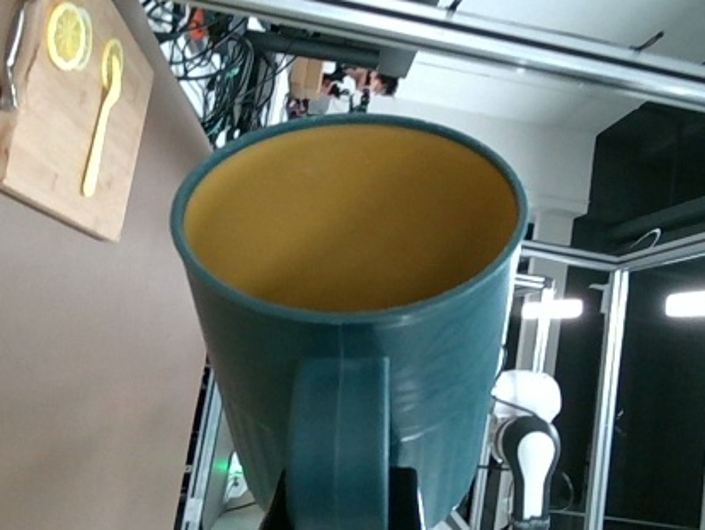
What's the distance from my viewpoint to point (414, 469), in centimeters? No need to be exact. 16 centimeters
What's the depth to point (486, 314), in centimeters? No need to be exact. 14 centimeters
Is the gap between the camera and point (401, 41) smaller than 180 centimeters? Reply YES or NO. YES
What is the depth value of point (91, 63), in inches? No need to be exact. 27 inches
